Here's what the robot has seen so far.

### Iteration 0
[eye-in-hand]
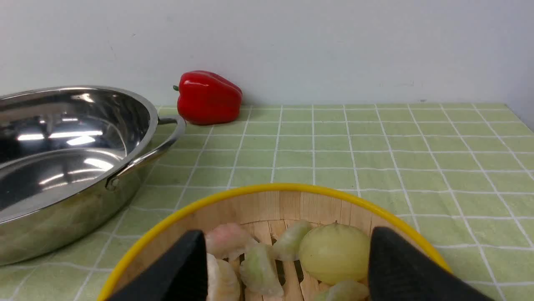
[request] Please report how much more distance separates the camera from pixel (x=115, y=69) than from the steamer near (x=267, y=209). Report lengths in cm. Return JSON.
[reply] {"estimate_cm": 23.8}
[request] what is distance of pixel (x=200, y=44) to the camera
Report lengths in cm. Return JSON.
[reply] {"estimate_cm": 51.1}

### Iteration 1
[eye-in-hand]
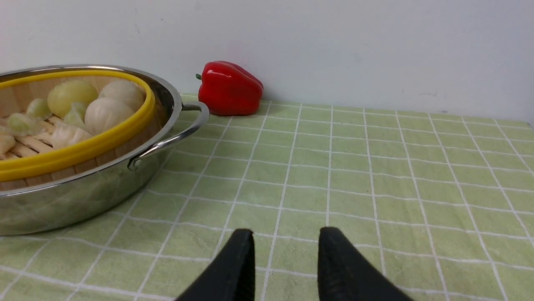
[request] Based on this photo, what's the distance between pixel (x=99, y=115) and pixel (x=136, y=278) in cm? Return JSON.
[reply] {"estimate_cm": 15.3}
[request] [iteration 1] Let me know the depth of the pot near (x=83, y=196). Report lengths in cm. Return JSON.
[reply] {"estimate_cm": 30.1}

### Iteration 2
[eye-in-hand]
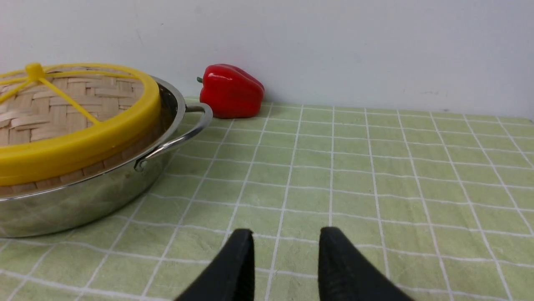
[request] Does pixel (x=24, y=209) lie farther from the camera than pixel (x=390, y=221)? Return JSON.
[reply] {"estimate": false}
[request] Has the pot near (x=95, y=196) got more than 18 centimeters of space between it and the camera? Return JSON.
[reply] {"estimate": true}
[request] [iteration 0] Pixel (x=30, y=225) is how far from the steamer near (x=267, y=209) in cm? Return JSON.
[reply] {"estimate_cm": 17.6}
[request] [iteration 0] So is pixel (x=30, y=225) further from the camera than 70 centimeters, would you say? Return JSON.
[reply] {"estimate": false}
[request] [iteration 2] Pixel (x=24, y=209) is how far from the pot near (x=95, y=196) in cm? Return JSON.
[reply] {"estimate_cm": 5.0}
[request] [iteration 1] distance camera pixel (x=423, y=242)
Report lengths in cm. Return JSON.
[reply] {"estimate_cm": 32.2}
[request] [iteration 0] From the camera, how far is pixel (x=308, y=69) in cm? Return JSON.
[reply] {"estimate_cm": 51.7}
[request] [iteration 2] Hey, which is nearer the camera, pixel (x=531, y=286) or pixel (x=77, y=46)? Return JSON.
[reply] {"estimate": "pixel (x=531, y=286)"}
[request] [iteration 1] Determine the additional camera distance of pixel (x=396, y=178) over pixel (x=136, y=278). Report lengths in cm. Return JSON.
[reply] {"estimate_cm": 11.0}
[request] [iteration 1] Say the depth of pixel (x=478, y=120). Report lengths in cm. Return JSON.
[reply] {"estimate_cm": 50.9}
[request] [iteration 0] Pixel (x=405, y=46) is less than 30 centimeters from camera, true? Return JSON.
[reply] {"estimate": false}
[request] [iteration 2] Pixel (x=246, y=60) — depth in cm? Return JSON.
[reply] {"estimate_cm": 52.7}
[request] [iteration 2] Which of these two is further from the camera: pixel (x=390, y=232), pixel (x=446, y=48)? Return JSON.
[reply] {"estimate": "pixel (x=446, y=48)"}
